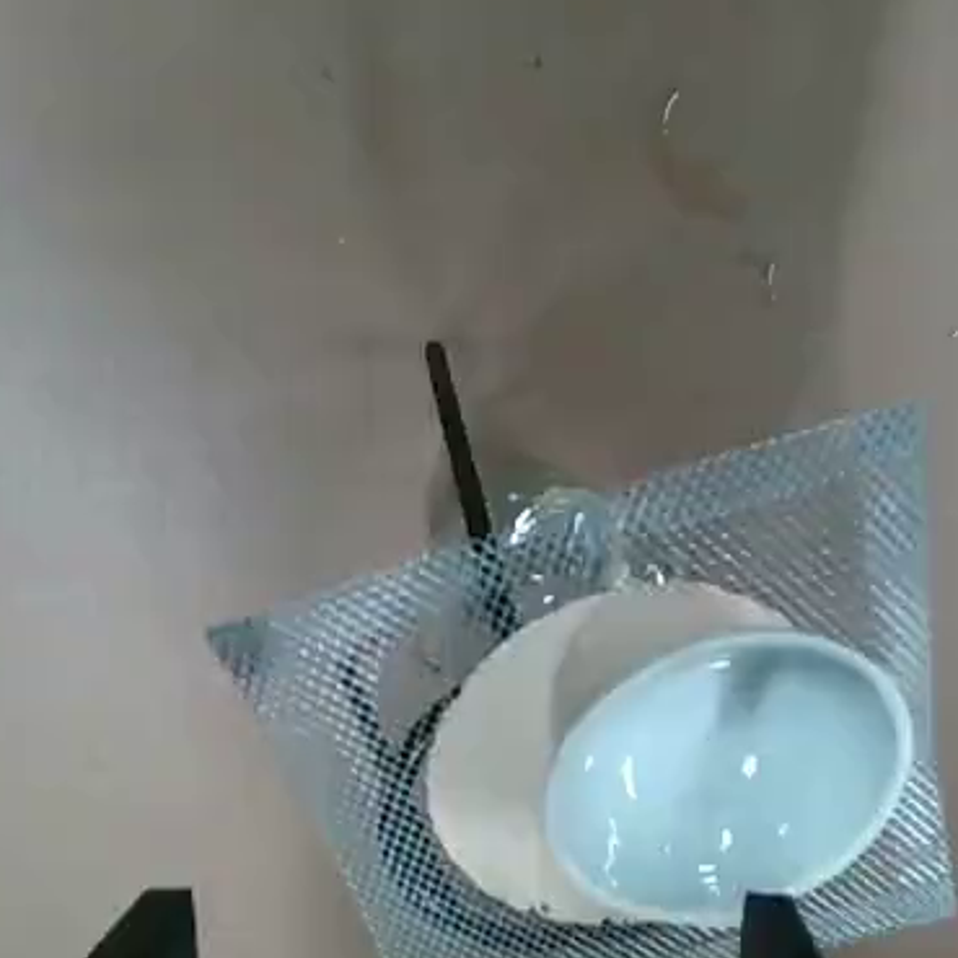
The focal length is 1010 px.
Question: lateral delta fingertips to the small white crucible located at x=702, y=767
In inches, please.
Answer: right by 1.5 in

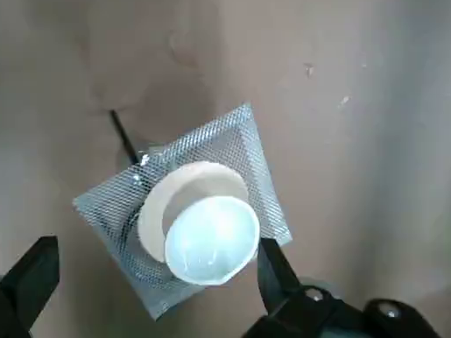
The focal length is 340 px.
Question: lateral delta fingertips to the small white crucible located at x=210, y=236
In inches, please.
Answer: right by 1.1 in

